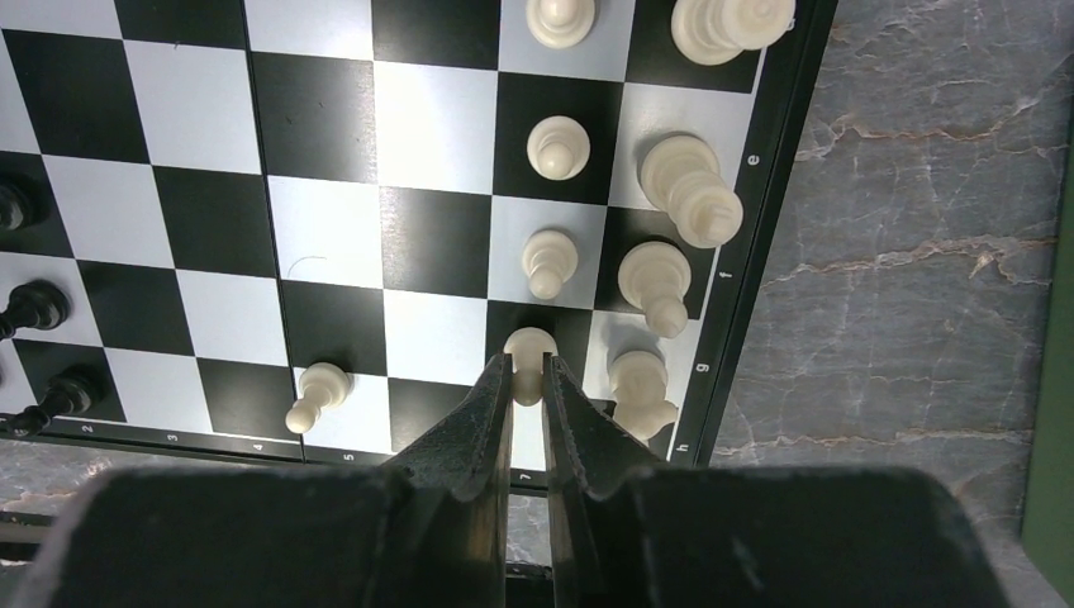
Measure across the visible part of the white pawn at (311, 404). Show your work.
Actual size: about 2.4 cm
Endpoints: (293, 432), (336, 367)
Size in pixels = sqrt((336 - 293)^2 + (432 - 367)^2) = 78 px
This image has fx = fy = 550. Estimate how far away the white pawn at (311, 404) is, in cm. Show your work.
Distance = focal length * actual size / size in pixels = 550 * 2.4 / 78 = 16.9 cm
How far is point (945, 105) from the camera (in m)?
0.147
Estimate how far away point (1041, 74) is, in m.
0.143
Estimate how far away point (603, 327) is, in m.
0.164
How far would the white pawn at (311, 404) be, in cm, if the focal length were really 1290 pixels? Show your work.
Distance = focal length * actual size / size in pixels = 1290 * 2.4 / 78 = 39.7 cm
